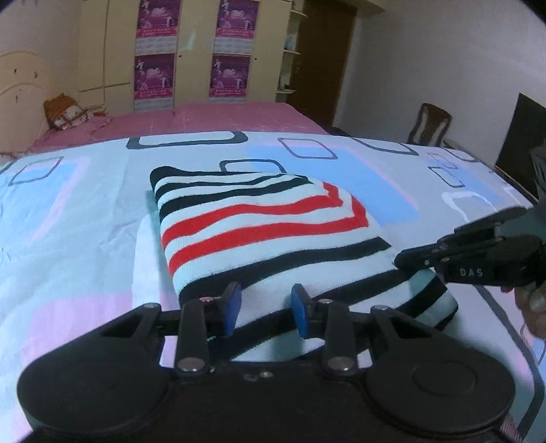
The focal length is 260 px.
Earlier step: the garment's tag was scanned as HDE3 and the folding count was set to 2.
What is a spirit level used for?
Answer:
A spirit level is used to check whether a surface is perfectly horizontal or vertical.
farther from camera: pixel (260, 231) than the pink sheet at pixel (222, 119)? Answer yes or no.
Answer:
no
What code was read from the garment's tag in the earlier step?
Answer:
The garment's tag was scanned as HDE3.
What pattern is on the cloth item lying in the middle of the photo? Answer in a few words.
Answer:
Wide stripes
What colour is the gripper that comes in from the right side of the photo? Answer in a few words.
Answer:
Black
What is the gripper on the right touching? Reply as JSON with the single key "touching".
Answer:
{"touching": "striped cloth item"}
